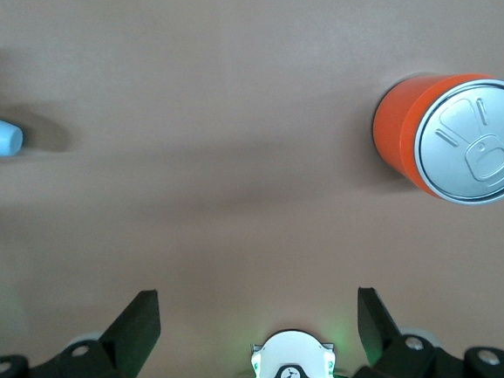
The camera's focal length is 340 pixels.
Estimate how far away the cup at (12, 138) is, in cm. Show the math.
Actual span: about 5.9 cm
Opposite edges: (12, 123), (12, 156)
Span in pixels = 156 - 123 = 33 px
Distance from the camera = focal length * actual span / span in pixels = 340 * 5.9 / 33 = 60.8 cm
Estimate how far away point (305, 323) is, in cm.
73.4
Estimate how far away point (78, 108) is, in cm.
63.4
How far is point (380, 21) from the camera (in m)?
0.577
